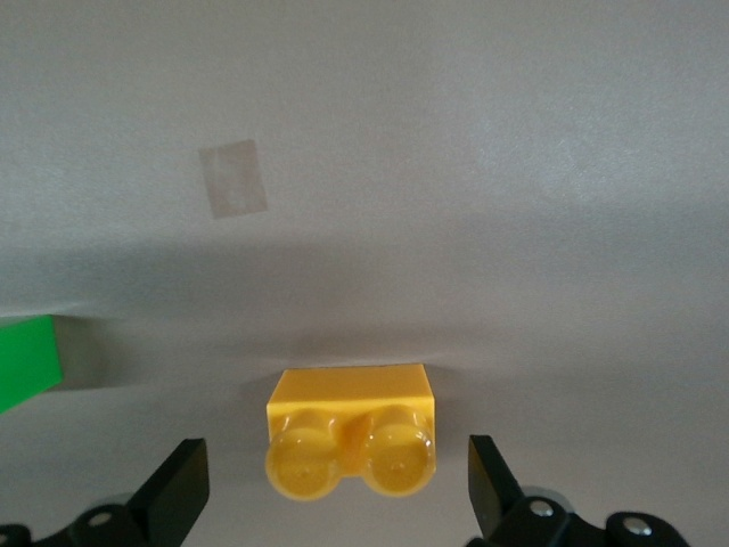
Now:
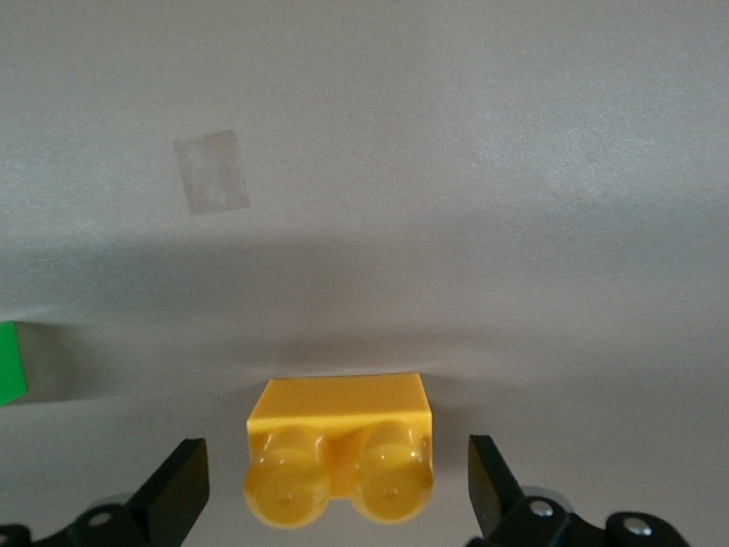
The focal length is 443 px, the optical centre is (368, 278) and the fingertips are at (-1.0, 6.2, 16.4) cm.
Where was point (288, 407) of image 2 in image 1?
[303, 393]
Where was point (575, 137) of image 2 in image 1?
[567, 146]
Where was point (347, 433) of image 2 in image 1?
[357, 416]
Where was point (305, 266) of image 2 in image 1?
[318, 265]
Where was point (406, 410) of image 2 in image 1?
[410, 396]
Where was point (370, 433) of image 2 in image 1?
[378, 416]
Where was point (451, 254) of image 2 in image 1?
[452, 254]
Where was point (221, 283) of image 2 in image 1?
[241, 280]
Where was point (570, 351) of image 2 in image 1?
[562, 344]
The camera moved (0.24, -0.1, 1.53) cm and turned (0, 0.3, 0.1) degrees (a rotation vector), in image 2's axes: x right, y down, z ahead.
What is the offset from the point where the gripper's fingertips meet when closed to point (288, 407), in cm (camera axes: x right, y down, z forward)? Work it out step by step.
Same point in image 1: (303, 393)
Lens distortion: small
With the camera's turn undone = (303, 393) rotated by (0, -0.3, -0.1) degrees = (301, 393)
Disparity in y = 393 - 407 = -14 px
Pixels from centre = 393 - 278 = 115 px
Depth = (focal length * move down - pixels from centre * move ahead) / disparity = (443 * (-0.1) - 115 * 1.53) / (-14) = (-44.3 - 175.95) / (-14) = -220.25 / (-14) = 15.7 cm
Right of the camera = (x - centre x) * depth / focal length = (288 - 368) * 15.7 / 443 = -2.8 cm
Down from the camera = (y - centre y) * depth / focal length = (407 - 278) * 15.7 / 443 = 4.6 cm
From the fingertips = (right, down, depth) - fingertips = (-2.8, 4.6, 15.7) - (-1.0, 6.2, 16.4) = (-1.8, -1.6, -0.7) cm
If I closed now, would that point be between the fingertips? maybe
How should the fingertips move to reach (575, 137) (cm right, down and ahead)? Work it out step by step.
Same point in image 1: (567, 146)
Lens distortion: small
With the camera's turn undone = (567, 146) rotated by (0, -0.3, -0.1) degrees = (564, 146)
Disparity in x = 564 - 575 = -11 px
Pixels from centre = 564 - 368 = 196 px
Depth = (focal length * move right - pixels from centre * move ahead) / disparity = (443 * 0.24 - 196 * 1.53) / (-11) = (106.32 - 299.88) / (-11) = -193.56 / (-11) = 17.6 cm
Right of the camera = (x - centre x) * depth / focal length = (575 - 368) * 17.6 / 443 = 8.2 cm
Down from the camera = (y - centre y) * depth / focal length = (137 - 278) * 17.6 / 443 = -5.6 cm
From the fingertips = (right, down, depth) - fingertips = (8.2, -5.6, 17.6) - (-1.0, 6.2, 16.4) = (9.2, -11.8, 1.2) cm
If I closed now, would that point be between the fingertips? no
